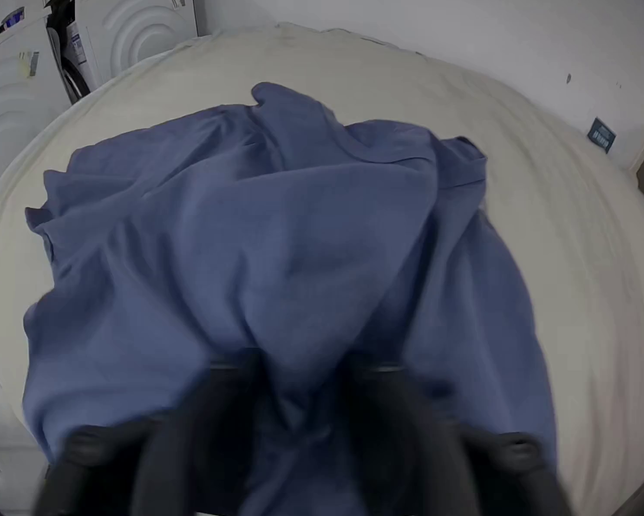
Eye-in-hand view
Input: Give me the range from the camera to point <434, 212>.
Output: 0.179m.
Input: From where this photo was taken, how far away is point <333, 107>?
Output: 0.241m.
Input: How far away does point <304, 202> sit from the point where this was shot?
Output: 0.158m.
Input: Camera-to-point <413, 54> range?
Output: 0.567m.
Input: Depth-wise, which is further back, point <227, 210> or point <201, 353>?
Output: Point <227, 210>.
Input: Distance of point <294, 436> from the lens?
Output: 0.107m.
